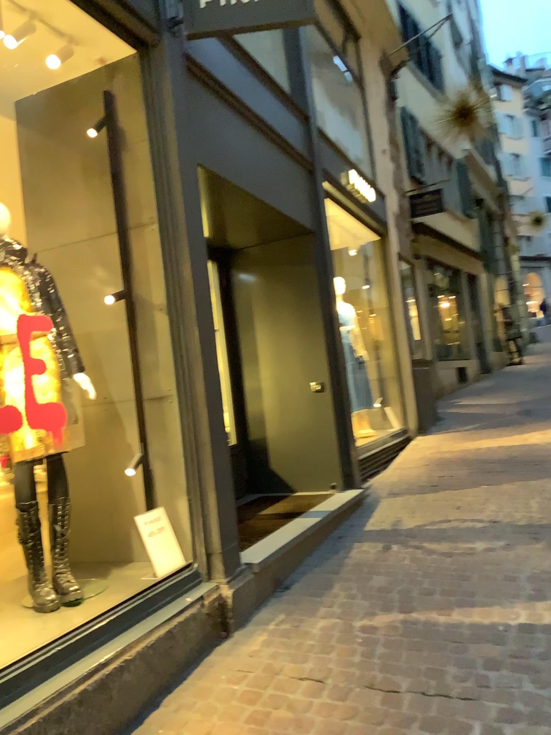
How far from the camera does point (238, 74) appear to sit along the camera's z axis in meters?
4.27

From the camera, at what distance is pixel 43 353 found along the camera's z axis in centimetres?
253

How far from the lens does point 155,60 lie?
3.19 m

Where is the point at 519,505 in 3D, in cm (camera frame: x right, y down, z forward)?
(171, 102, 425)

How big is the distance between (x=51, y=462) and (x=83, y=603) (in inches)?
24.2

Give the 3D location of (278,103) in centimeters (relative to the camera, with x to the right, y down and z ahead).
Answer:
(3, -199, 473)

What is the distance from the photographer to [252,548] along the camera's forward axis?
11.7ft

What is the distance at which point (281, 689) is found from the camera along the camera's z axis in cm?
237

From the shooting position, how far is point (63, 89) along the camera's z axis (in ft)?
11.2

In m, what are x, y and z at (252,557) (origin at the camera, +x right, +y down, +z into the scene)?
(-0.12, 1.12, 3.46)

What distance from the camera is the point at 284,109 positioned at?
4.80m

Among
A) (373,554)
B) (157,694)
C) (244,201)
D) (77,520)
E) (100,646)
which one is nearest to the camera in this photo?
(100,646)

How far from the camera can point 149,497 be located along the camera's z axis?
317cm

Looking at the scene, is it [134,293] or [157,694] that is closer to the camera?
[157,694]

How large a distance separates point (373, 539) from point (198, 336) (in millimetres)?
1844

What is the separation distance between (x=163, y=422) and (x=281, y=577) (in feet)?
3.80

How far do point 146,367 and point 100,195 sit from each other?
1.00 meters

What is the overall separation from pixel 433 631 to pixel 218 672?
0.94 metres

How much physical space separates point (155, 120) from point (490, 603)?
9.61ft

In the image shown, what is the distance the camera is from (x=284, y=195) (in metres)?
4.62

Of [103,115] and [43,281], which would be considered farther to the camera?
[103,115]

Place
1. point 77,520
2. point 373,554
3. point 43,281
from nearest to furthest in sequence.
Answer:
1. point 43,281
2. point 77,520
3. point 373,554

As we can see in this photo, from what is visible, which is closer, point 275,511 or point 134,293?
point 134,293
